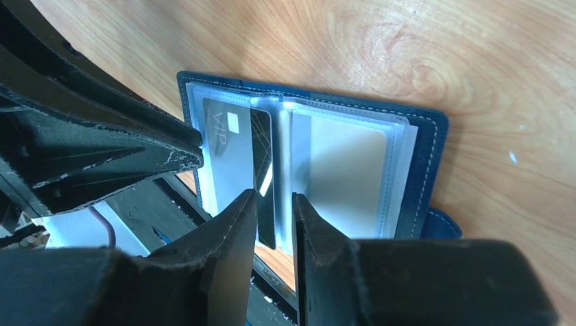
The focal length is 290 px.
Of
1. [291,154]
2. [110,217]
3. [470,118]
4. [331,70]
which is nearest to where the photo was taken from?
[470,118]

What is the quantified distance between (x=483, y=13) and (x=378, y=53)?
1.37 inches

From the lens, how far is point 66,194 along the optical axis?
14.7 centimetres

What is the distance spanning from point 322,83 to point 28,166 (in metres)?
0.134

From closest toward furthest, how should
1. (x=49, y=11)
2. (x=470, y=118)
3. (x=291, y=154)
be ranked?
1. (x=470, y=118)
2. (x=291, y=154)
3. (x=49, y=11)

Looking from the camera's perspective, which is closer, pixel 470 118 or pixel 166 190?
pixel 470 118

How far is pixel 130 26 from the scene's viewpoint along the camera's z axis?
7.89 inches

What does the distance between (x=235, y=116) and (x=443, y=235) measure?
11.5cm

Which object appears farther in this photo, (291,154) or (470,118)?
(291,154)

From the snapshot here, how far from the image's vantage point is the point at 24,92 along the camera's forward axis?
0.103 meters

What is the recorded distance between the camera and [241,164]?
0.566 feet

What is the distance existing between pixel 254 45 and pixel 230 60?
0.019 metres

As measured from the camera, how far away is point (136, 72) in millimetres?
218

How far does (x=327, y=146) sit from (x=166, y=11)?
0.421ft

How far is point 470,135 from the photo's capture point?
10.7cm

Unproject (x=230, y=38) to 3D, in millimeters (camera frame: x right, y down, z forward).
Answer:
(-30, -66, 153)

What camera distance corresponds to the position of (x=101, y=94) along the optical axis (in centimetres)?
13.7

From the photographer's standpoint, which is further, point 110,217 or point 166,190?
point 110,217

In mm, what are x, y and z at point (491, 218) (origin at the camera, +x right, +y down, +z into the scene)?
(79, 21, 114)

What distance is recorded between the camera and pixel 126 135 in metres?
0.139

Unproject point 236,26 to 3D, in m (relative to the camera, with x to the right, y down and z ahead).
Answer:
(-0.026, -0.070, 0.148)

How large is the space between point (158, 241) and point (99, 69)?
220mm

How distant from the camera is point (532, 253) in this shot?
0.362ft
